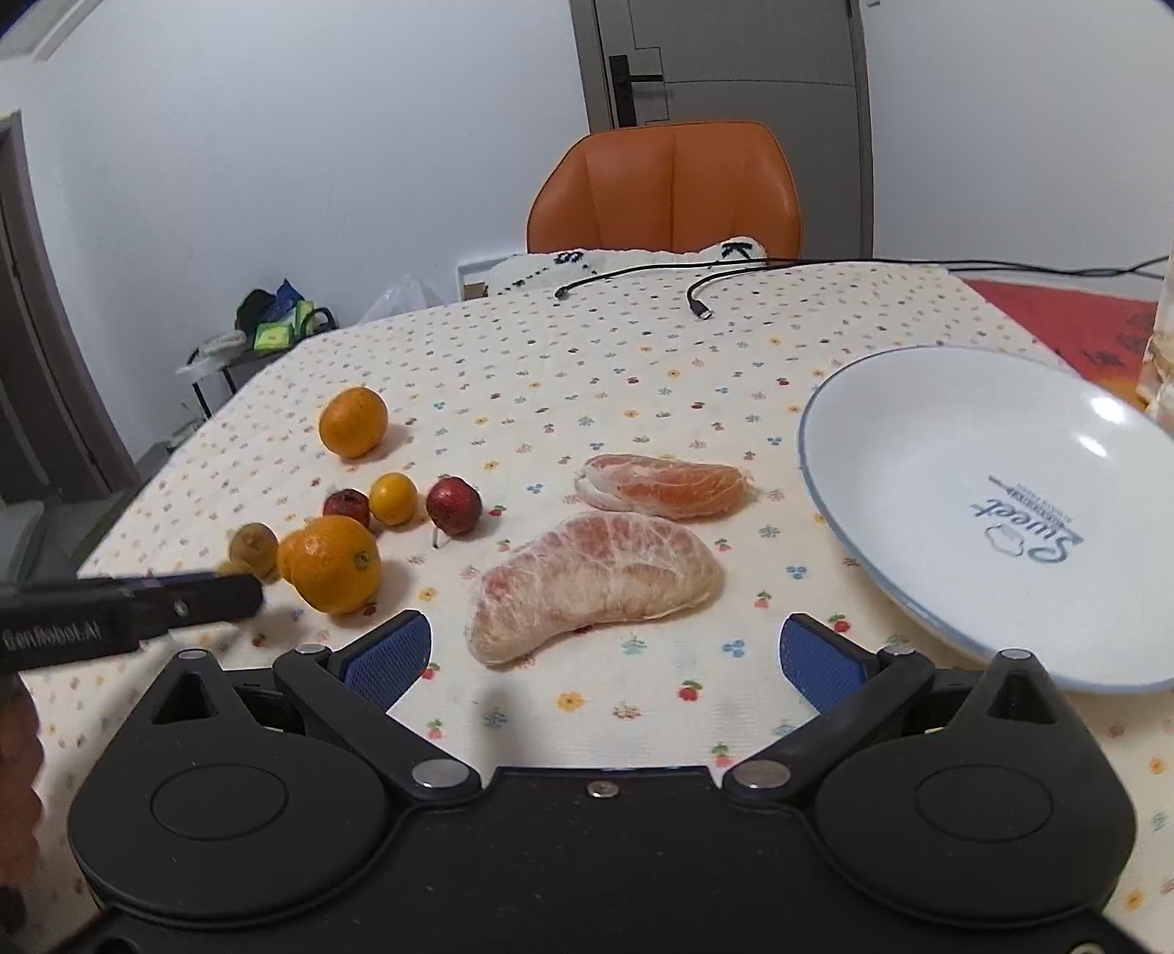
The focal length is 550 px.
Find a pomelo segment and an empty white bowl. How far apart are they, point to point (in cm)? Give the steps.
Pomelo segment: pixel (594, 579), depth: about 18.9 cm
Empty white bowl: pixel (916, 470), depth: about 21.8 cm
Difference in the image plane: about 14.9 cm
Depth difference = 21.8 - 18.9 = 2.9 cm
Distance = sqrt(difference in the image plane^2 + depth difference^2) = sqrt(14.9^2 + 2.9^2) = 15.2 cm
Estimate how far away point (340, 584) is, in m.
0.191
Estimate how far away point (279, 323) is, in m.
1.615
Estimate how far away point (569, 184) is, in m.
0.867
